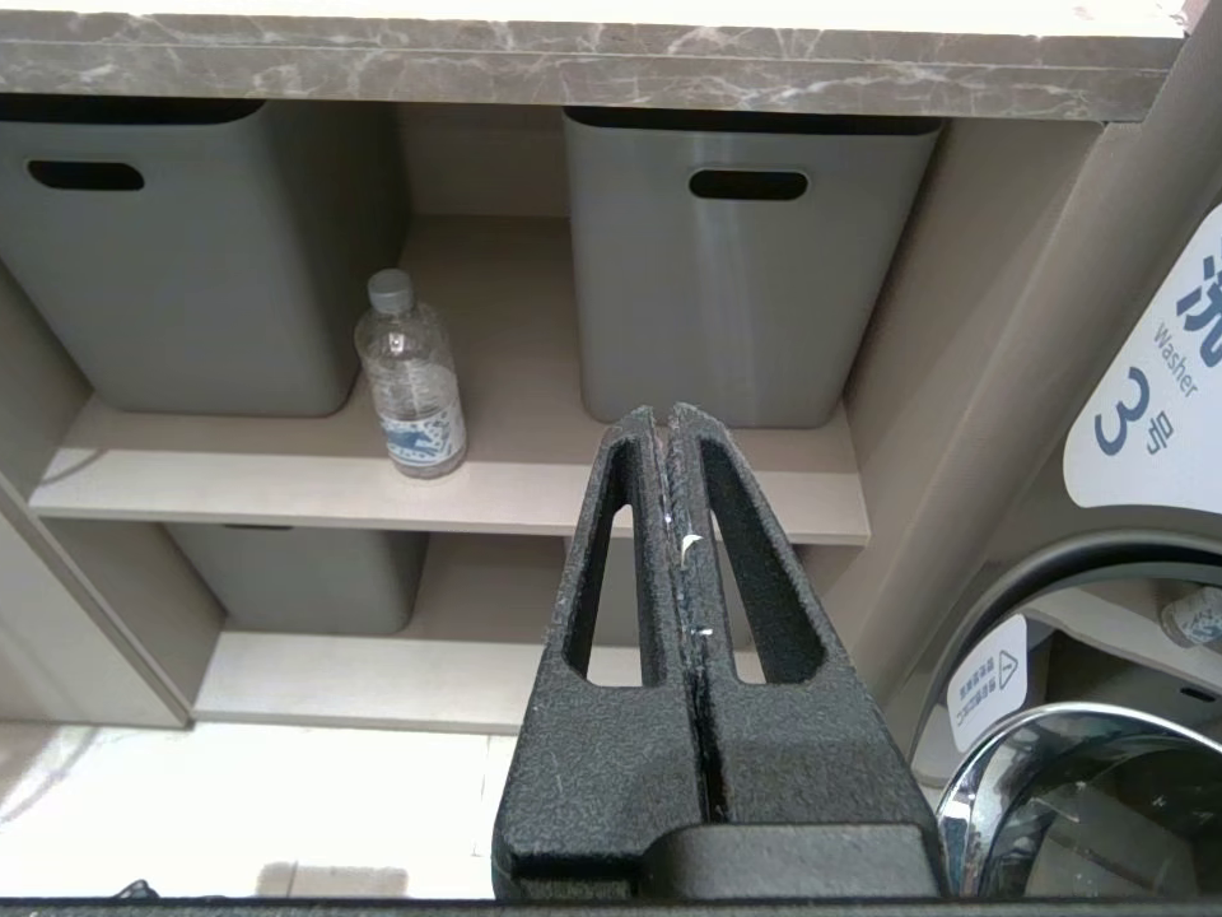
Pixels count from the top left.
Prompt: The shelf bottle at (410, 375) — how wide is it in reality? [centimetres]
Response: 7.0 cm wide.

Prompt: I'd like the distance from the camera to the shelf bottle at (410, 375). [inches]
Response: 25.6 in from the camera.

